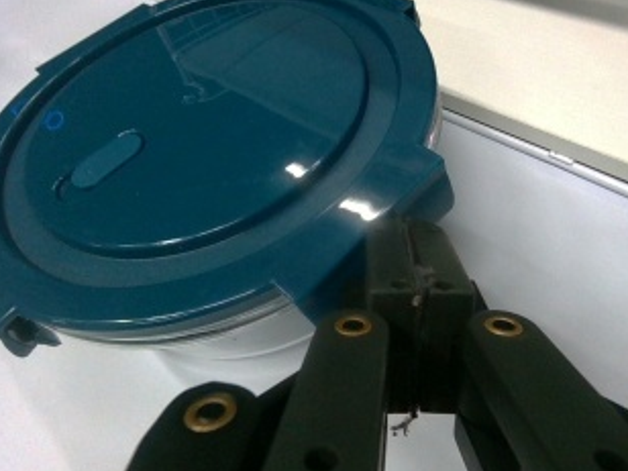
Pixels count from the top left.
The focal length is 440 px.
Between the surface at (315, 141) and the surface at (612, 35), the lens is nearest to the surface at (315, 141).
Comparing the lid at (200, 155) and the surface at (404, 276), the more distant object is the lid at (200, 155).
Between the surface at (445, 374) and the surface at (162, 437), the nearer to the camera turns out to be the surface at (162, 437).
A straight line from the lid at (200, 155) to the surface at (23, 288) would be 5.0 cm long.
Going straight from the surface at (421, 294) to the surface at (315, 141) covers 4.9 cm.
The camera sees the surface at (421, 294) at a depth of 7.2 cm.
